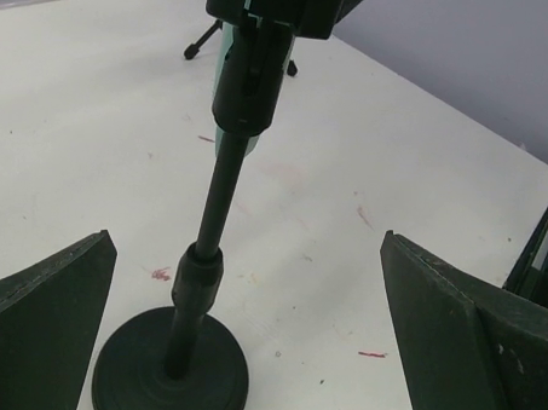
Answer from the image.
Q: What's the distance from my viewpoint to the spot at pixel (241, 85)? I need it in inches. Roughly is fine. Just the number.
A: 7
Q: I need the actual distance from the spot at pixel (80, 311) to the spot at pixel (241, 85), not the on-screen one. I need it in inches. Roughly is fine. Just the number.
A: 4
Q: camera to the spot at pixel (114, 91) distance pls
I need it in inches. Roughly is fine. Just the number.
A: 22
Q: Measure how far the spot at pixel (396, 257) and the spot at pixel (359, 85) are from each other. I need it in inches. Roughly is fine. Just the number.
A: 25
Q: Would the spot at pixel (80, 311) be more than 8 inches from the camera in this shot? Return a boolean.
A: False
